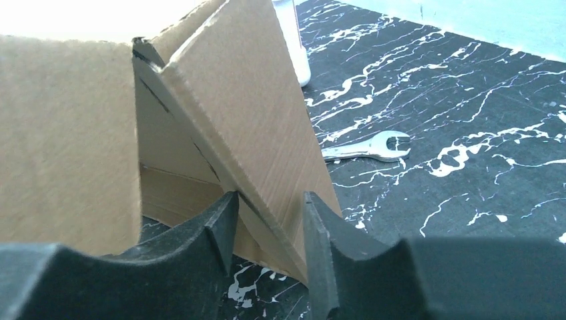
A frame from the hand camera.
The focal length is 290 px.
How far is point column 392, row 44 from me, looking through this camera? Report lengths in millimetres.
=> Point column 392, row 44 sits about 419 millimetres away.
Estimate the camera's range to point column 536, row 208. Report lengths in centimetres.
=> I'd estimate 19.9 centimetres.
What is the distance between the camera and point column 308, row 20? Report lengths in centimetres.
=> Somewhere near 58.5 centimetres.
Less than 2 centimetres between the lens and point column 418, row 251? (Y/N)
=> N
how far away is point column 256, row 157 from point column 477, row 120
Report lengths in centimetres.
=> 24.6 centimetres or so.
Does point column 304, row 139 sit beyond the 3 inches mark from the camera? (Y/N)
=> Y
